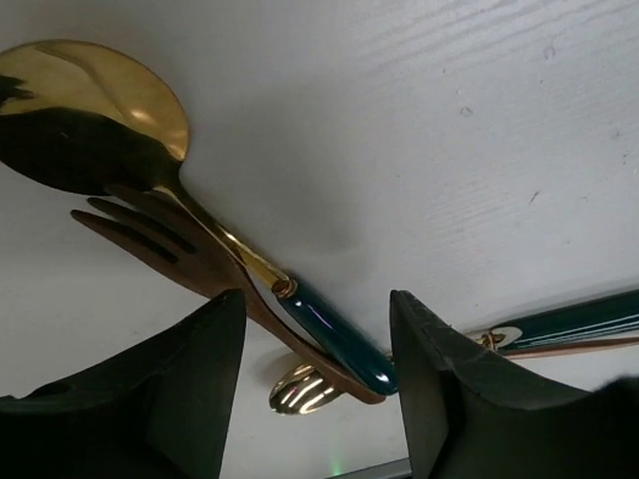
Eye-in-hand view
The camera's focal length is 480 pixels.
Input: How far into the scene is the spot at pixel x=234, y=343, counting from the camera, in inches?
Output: 5.2 in
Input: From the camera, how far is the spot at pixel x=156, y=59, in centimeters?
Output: 10.6 cm
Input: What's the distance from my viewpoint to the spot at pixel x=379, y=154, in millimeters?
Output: 132 mm
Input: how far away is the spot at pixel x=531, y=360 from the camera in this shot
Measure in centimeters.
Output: 23.4 cm
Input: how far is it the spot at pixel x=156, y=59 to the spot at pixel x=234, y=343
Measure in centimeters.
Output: 7.5 cm
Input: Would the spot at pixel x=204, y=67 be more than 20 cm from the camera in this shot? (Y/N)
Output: N
